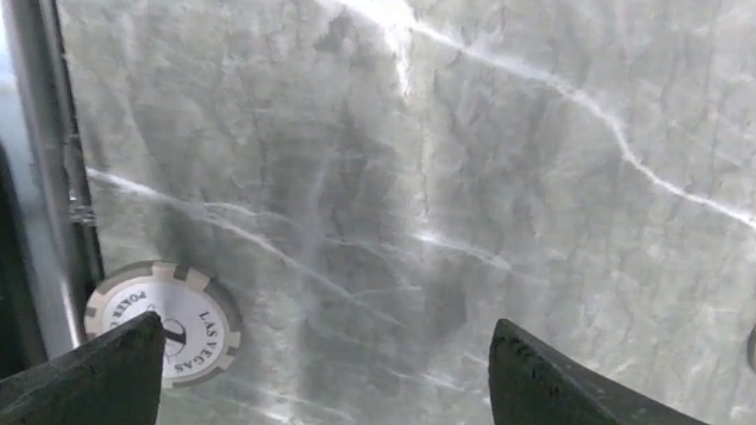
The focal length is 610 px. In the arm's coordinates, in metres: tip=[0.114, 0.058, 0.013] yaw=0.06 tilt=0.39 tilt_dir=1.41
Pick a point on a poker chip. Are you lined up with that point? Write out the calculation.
Poker chip: at (168, 288)
Going straight down, the gripper lands at: (323, 301)
Error right in the picture ≈ -0.040 m
Error up in the picture ≈ 0.004 m
Picture right, in the arm's axes = (cos(yaw), sin(yaw)) = (cos(0.06), sin(0.06)) = (0.998, 0.060)
Picture up, in the arm's axes = (-sin(yaw), cos(yaw)) = (-0.060, 0.998)
Move = error right * picture right + error up * picture up = -0.040 * (0.998, 0.060) + 0.004 * (-0.060, 0.998) = (-0.040, 0.002) m
Target = tip + move = (0.114, 0.058) + (-0.040, 0.002) = (0.074, 0.060) m
Length of the move = sqrt((-0.040)^2 + 0.002^2) = 0.040 m
Lined up (within 0.02 m)? 0.040 >= 0.02, so no
